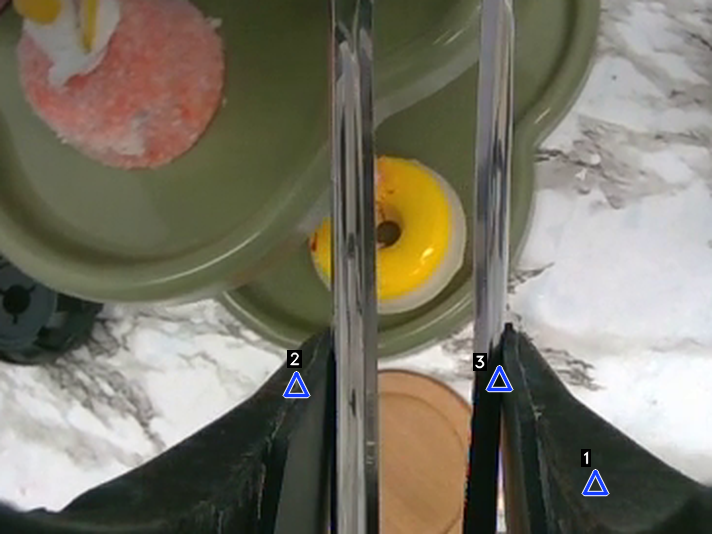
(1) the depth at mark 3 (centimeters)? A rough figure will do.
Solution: 14
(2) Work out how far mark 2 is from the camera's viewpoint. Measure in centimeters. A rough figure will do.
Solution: 12
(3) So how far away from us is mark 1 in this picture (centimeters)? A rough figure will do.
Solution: 8
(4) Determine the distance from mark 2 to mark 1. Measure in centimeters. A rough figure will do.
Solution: 5
